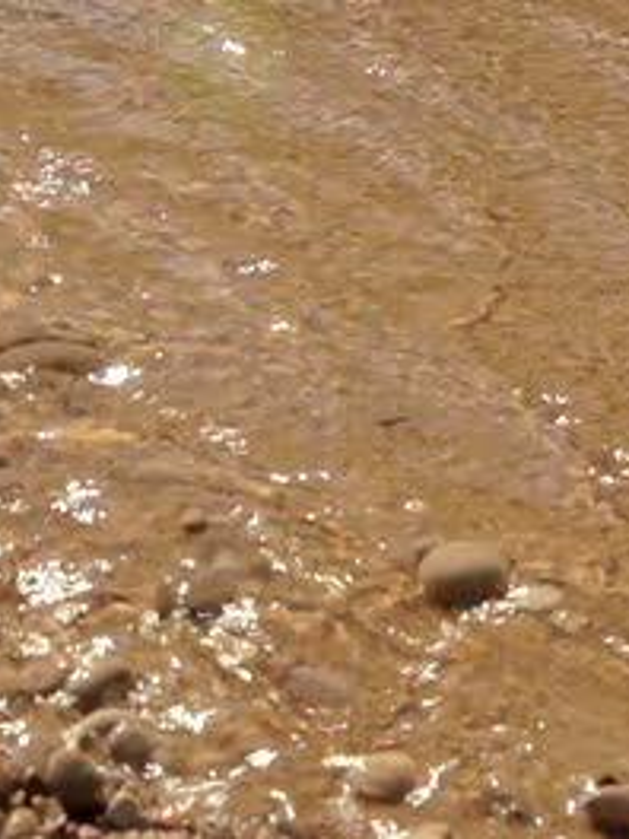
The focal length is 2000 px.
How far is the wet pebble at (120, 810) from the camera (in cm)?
260.9
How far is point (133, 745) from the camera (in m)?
2.697
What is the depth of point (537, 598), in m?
3.096
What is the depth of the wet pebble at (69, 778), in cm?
262.5
